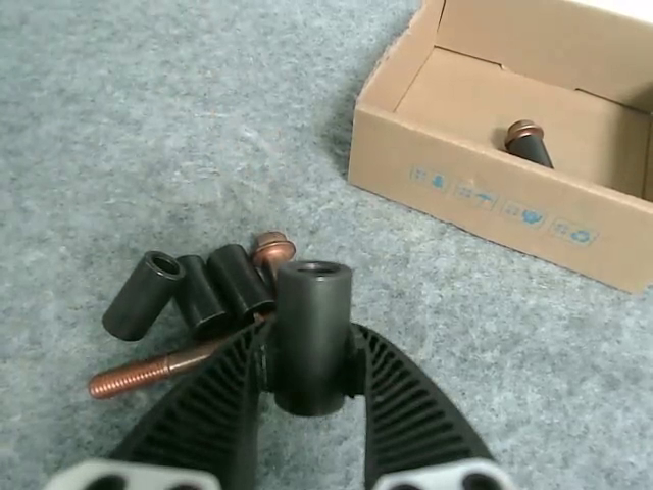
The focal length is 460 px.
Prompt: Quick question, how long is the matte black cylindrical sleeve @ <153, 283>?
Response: 1.4 in

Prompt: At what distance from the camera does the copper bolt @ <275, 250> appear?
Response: 7.9 in

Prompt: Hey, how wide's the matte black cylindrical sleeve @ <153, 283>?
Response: 0.7 in

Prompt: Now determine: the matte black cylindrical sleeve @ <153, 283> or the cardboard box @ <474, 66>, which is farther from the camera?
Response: the cardboard box

